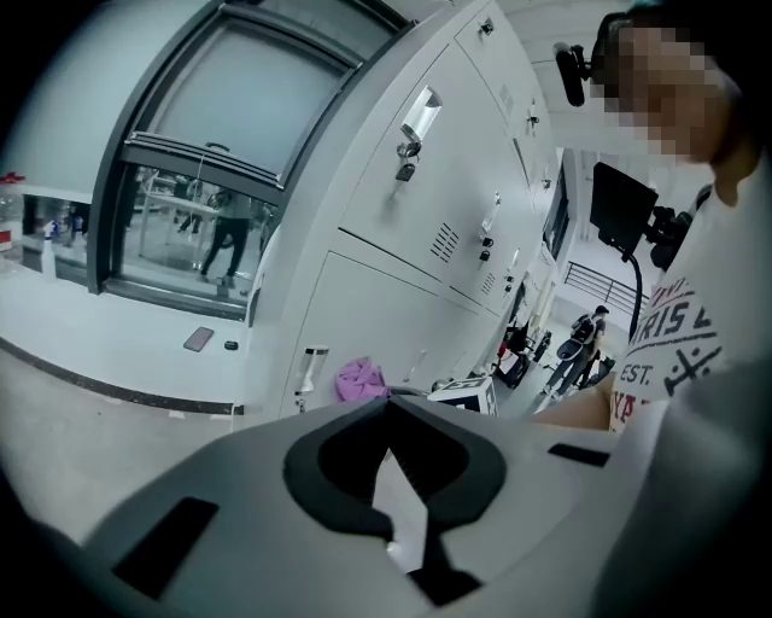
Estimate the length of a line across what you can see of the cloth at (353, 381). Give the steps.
True size ~ 7.3 cm
Edge pixels: (334, 386), (382, 374)
Apparent size = sqrt((382 - 334)**2 + (386 - 374)**2) = 49 px
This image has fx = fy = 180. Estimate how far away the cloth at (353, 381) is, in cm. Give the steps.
Depth = focal length * true size / apparent size = 180 * 7.3 / 49 = 26.8 cm
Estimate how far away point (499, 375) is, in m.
2.065
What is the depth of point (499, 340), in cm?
126.8
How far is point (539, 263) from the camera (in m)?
1.319
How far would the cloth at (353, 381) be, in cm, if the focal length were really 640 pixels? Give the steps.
Depth = focal length * true size / apparent size = 640 * 7.3 / 49 = 95.3 cm
